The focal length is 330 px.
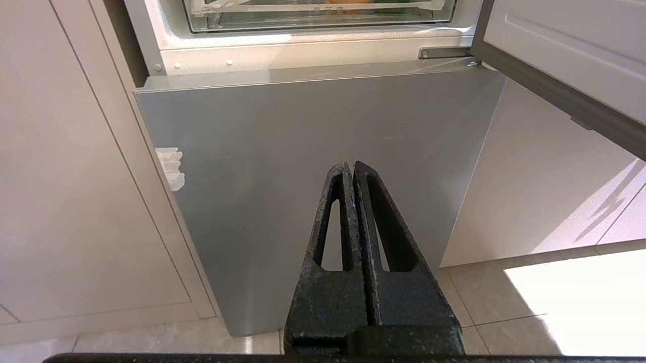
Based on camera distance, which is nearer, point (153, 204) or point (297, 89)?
point (297, 89)

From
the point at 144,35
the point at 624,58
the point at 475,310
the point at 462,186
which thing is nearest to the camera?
the point at 624,58

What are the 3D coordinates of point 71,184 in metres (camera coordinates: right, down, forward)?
(-0.524, 0.005, 0.666)

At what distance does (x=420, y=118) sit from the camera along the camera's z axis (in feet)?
1.920

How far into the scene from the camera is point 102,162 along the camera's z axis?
0.645 m

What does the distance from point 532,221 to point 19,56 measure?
129.4 cm

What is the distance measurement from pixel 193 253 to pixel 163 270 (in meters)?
0.106

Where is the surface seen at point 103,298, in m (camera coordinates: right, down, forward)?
(-0.623, 0.327, 0.902)

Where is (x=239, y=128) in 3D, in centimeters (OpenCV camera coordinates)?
(-14.1, -8.8, 53.6)

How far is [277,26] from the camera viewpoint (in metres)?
0.531

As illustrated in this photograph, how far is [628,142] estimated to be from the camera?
0.320m

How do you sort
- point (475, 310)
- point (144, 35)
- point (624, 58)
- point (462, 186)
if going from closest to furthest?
point (624, 58) < point (144, 35) < point (462, 186) < point (475, 310)

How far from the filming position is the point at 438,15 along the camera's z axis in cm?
56.6

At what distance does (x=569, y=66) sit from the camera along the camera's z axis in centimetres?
37.2

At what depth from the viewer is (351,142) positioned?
23.28 inches

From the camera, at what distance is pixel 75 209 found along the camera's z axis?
2.309ft

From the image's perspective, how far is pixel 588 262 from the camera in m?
1.224

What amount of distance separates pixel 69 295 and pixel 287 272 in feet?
2.021

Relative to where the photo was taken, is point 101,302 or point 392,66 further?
point 101,302

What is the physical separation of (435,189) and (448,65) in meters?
0.267

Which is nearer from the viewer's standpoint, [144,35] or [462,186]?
[144,35]

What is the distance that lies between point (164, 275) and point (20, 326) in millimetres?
480

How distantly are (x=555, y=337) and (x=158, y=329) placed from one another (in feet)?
4.081
